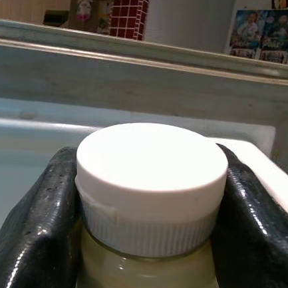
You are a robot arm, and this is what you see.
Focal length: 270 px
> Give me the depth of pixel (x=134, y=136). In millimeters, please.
78 mm
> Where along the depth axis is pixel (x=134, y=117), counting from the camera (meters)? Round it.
0.17 m
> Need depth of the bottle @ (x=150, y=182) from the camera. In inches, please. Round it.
2 in
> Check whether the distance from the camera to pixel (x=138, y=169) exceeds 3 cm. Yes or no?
Yes
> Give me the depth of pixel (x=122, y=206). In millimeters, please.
58 mm
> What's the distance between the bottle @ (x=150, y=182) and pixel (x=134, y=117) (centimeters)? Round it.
11 cm
